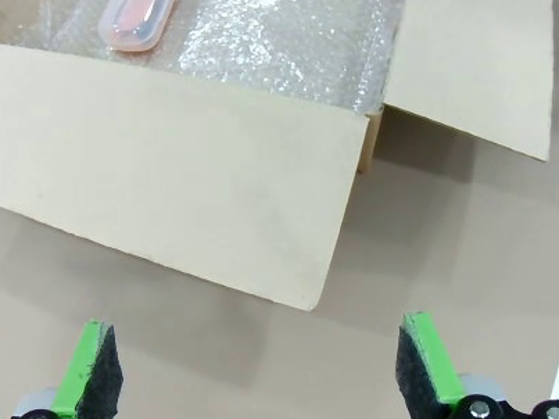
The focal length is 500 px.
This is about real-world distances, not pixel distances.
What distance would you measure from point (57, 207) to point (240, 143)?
14.2 cm

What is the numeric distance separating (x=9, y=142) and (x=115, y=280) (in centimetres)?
14.4

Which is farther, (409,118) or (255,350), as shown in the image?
(409,118)

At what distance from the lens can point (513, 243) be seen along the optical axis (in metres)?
0.38

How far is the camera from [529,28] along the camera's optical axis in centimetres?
33.2

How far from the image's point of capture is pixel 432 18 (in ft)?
1.07

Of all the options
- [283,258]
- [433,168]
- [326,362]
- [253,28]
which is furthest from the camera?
[253,28]

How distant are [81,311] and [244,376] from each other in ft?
0.49

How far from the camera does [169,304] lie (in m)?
0.39

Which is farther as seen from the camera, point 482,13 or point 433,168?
point 433,168

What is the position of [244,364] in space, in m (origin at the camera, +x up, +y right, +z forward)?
(-0.119, -0.026, 0.373)

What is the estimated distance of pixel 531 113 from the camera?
31.1 centimetres

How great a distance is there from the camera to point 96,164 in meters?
0.34

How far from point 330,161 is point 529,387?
0.24 meters

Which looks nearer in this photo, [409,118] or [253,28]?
[409,118]

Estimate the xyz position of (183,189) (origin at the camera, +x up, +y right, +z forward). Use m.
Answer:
(0.013, -0.063, 0.327)

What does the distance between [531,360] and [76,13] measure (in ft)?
1.79

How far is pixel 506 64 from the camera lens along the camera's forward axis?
321 mm

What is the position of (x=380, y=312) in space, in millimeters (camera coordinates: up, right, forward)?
(-79, 78, 375)

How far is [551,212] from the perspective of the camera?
38.4 cm

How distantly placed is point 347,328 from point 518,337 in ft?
0.45

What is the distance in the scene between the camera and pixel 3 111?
361 millimetres

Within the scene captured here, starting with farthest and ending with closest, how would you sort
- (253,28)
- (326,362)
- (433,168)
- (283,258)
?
(253,28), (433,168), (326,362), (283,258)
